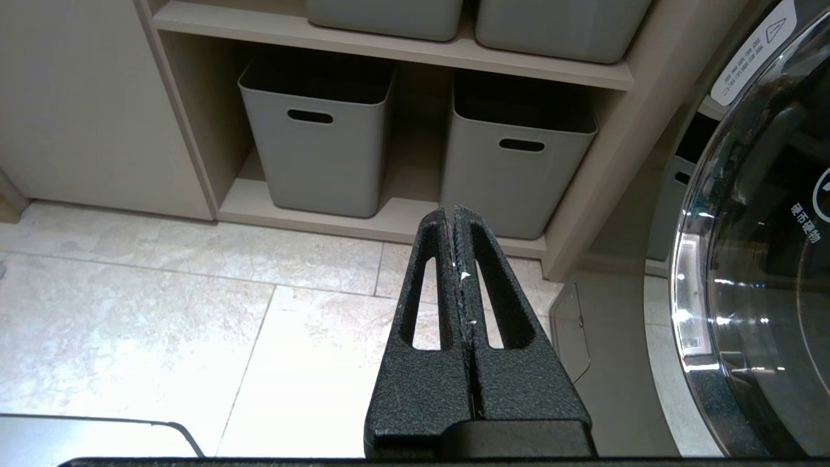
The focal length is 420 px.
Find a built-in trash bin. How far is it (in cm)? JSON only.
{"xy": [534, 104], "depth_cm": 91.7}
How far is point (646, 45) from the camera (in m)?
0.607
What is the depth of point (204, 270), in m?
0.842
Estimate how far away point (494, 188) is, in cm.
83.0
